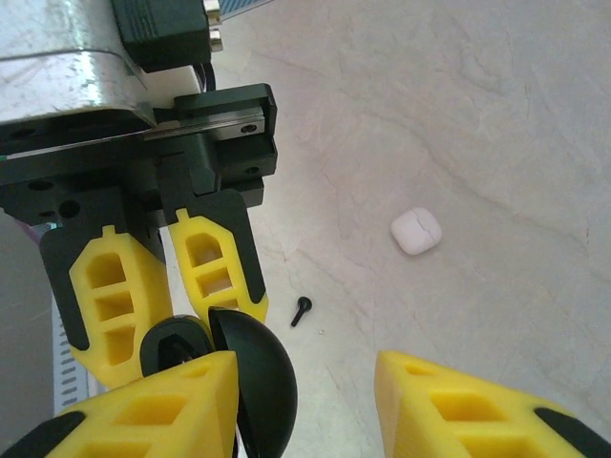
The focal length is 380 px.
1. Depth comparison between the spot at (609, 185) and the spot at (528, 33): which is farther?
The spot at (528, 33).
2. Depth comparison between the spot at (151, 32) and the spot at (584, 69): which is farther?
The spot at (584, 69).
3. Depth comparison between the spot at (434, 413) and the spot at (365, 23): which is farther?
The spot at (365, 23).
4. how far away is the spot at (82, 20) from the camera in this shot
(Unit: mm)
61 millimeters.
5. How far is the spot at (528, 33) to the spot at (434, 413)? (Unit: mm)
573 millimeters.
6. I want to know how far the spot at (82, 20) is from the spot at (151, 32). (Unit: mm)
13 millimeters.
